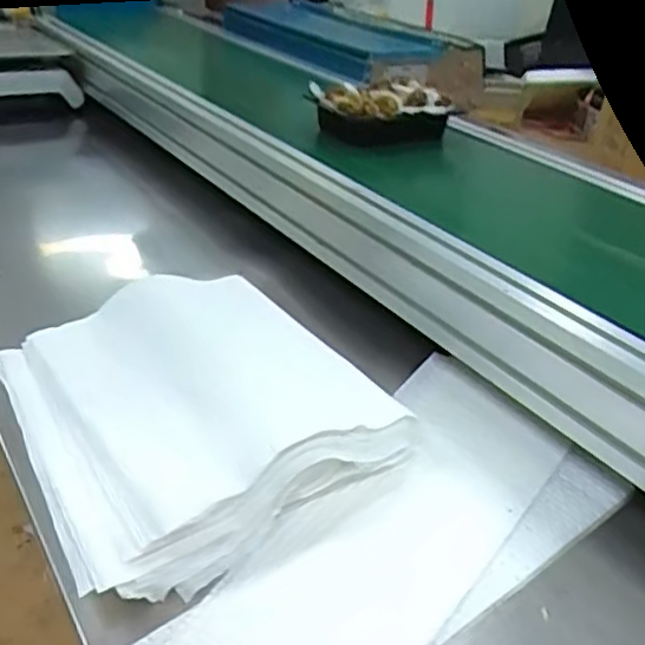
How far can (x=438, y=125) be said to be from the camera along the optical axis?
89.1 centimetres

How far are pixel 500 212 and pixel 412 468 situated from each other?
2.077ft

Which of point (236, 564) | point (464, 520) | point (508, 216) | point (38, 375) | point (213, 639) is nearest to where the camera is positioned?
point (213, 639)

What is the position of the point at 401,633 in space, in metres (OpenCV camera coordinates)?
(0.046, 0.180, 0.388)

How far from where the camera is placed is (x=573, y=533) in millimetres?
477

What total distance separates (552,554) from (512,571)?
0.038 meters

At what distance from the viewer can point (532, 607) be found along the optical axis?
16.44 inches

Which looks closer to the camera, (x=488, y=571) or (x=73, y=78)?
(x=488, y=571)

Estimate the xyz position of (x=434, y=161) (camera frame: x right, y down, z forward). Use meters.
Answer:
(0.154, -0.222, 0.924)

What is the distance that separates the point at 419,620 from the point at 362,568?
0.155 feet

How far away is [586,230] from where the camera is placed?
3.603ft

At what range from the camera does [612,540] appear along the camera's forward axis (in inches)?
18.76

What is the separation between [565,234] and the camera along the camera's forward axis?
3.612 ft

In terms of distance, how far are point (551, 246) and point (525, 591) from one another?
30.85 inches

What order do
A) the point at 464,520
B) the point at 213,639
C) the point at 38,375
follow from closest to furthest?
1. the point at 213,639
2. the point at 464,520
3. the point at 38,375

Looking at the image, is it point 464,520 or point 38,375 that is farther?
point 38,375

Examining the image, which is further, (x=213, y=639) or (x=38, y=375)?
(x=38, y=375)

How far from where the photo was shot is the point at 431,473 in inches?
20.00

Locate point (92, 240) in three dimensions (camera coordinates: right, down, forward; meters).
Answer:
(-0.401, -0.143, 1.171)

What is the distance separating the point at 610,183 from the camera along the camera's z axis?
1076 millimetres

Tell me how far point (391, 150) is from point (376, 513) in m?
0.539

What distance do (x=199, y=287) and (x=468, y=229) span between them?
533 millimetres

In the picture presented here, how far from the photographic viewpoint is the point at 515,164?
1.003 metres
